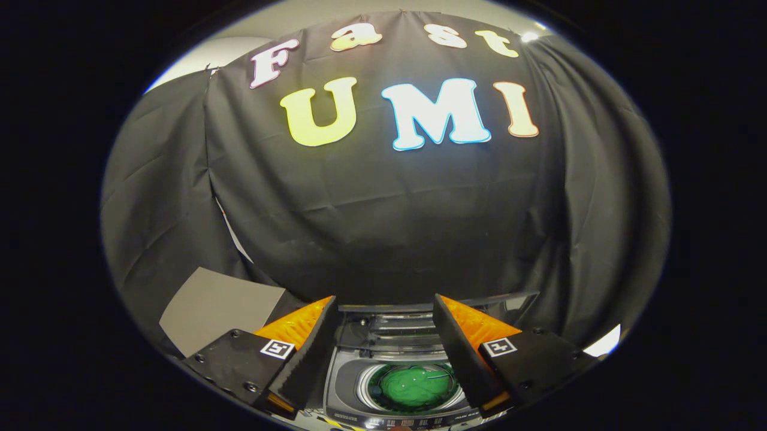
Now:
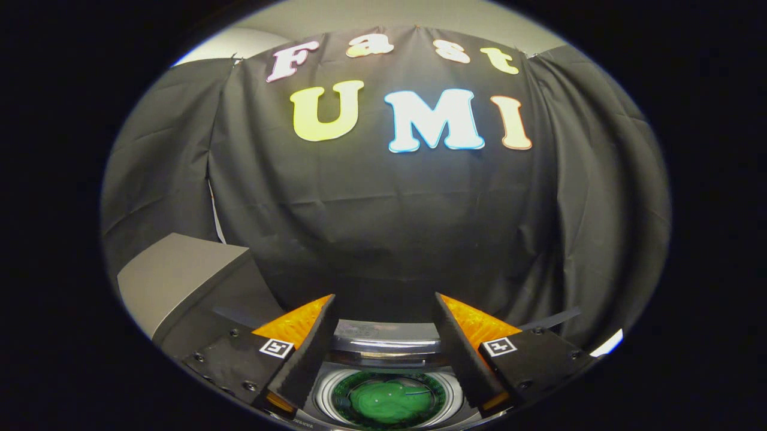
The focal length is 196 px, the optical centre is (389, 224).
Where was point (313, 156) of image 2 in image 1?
[316, 162]
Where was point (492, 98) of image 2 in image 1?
[495, 84]
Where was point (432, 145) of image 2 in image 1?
[438, 140]
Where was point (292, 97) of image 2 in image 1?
[282, 102]
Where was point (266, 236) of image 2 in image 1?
[284, 242]
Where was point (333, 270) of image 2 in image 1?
[353, 267]
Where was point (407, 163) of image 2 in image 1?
[413, 160]
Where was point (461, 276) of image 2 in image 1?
[473, 263]
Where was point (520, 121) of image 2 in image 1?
[525, 107]
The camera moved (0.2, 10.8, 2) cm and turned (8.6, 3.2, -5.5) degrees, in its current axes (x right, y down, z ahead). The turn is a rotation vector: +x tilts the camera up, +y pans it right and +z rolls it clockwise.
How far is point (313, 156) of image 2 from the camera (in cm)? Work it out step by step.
Match in image 1: (316, 162)
Lens distortion: too large to triangulate
Estimated depth ≈ 70.4 cm
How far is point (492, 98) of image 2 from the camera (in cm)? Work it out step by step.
Match in image 1: (495, 84)
Lens distortion: too large to triangulate
Estimated depth ≈ 57.3 cm
